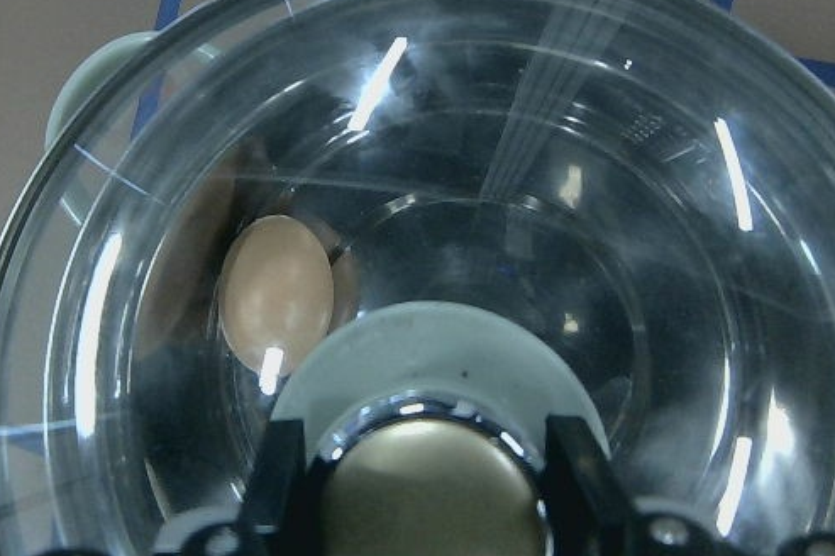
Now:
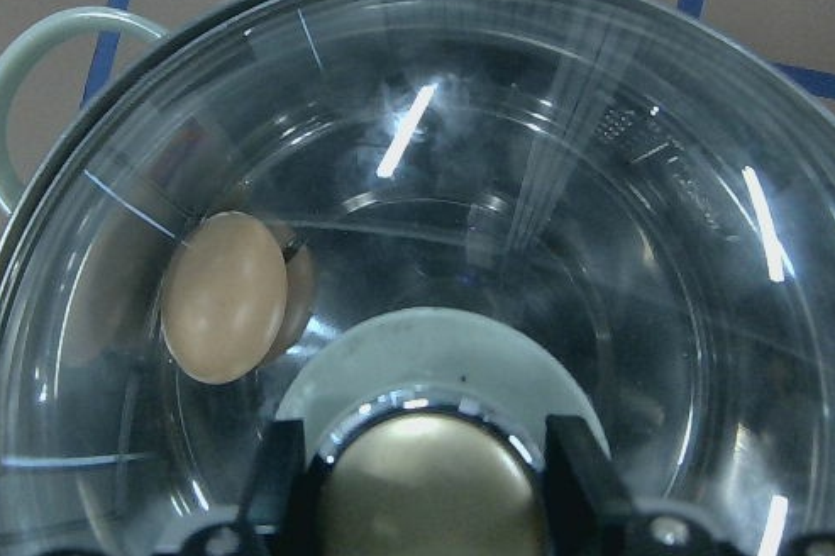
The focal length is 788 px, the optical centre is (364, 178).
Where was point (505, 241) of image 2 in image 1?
[542, 238]
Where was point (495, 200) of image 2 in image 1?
[532, 200]
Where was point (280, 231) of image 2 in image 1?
[325, 234]
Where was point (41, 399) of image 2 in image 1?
[115, 393]
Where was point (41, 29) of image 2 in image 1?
[105, 53]
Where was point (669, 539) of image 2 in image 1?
on the gripper
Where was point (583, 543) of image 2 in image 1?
on the gripper
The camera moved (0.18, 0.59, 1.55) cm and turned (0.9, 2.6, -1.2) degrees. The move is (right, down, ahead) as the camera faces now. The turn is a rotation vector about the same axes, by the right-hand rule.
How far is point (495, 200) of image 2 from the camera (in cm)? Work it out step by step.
Same point in image 1: (532, 200)
Lens distortion: small
Corrected for the turn = (532, 200) rotated by (-0.9, -2.6, 1.2) degrees = (494, 215)
Parallax in y = 215 - 200 = 15 px
Pixels from centre = 215 - 178 = 37 px
Depth = (focal length * move down - pixels from centre * move ahead) / parallax = (788 * 0.59 - 37 * 1.55) / 15 = (464.92 - 57.35) / 15 = 407.57 / 15 = 27.2 cm
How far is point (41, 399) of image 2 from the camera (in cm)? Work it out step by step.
Same point in image 1: (115, 393)
Lens distortion: small
Corrected for the turn = (115, 393) rotated by (-0.9, -2.6, 1.2) degrees = (69, 404)
Parallax in x = 69 - 41 = 28 px
Pixels from centre = 69 - 364 = -295 px
Depth = (focal length * move right - pixels from centre * move ahead) / parallax = (788 * 0.18 - (-295) * 1.55) / 28 = (141.84 - (-457.25)) / 28 = 599.09 / 28 = 21.4 cm
